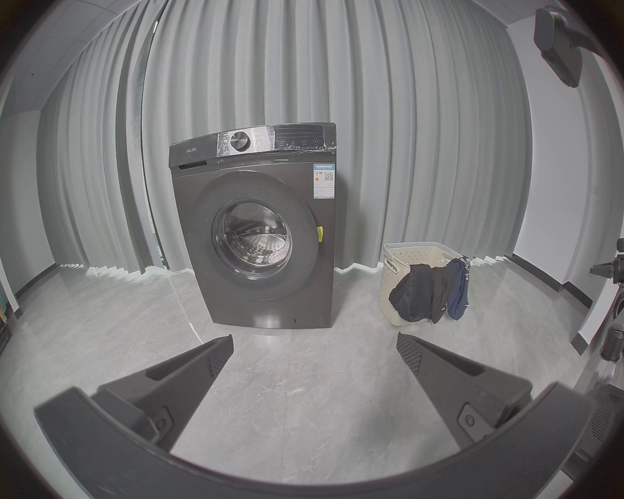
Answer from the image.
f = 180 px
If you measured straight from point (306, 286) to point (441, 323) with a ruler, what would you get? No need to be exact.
About 753 mm.
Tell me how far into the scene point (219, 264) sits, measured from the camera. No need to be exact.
About 624 mm.
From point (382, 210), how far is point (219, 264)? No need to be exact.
About 1005 mm.
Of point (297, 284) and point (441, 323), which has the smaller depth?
Point (297, 284).
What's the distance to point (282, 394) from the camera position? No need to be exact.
About 509 mm.
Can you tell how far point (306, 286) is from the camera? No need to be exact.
About 681 mm.
